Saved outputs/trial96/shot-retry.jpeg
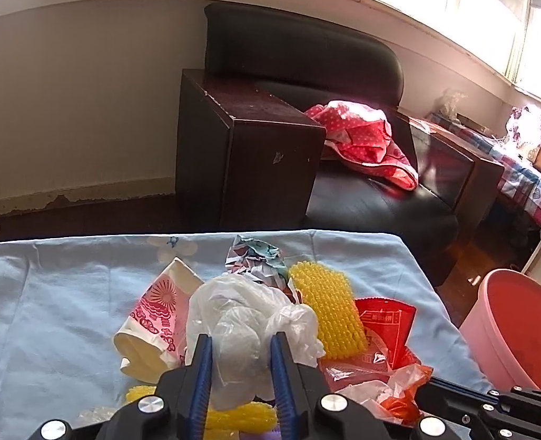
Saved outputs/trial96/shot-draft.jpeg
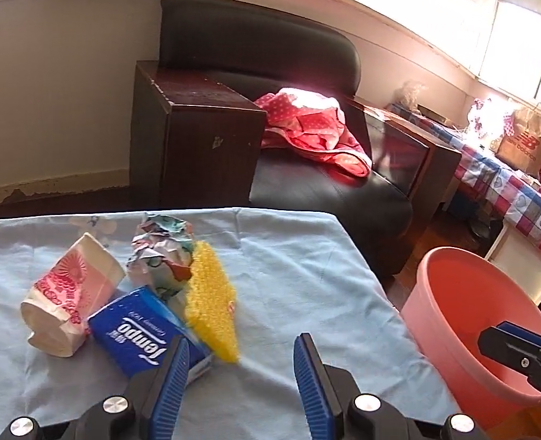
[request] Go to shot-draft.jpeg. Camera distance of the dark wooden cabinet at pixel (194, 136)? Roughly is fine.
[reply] 54 centimetres
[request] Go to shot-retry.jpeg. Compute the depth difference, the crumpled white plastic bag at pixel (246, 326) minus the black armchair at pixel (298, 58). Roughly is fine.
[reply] -89 centimetres
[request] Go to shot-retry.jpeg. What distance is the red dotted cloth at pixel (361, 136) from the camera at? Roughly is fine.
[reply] 93 centimetres
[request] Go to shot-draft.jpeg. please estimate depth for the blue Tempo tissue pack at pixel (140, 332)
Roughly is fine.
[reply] 19 centimetres
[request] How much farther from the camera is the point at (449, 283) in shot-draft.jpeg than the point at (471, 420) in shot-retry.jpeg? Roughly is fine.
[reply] 26 centimetres
